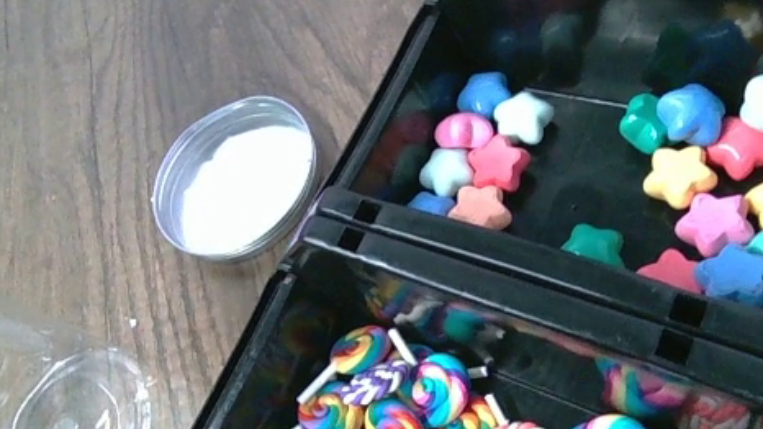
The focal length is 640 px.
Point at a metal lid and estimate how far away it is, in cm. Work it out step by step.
Location: (233, 198)
Edges: (190, 252), (284, 101)
Size in the image = √((284 − 190)² + (252 − 101)²) = 178 px
True size ≈ 8.7 cm
Depth = focal length × true size / size in the image = 640 × 8.7 / 178 = 31.3 cm
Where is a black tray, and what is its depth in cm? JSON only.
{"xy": [557, 318], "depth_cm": 15.4}
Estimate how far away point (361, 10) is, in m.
0.334
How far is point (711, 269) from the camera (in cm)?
19.7
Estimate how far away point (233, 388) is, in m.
0.219
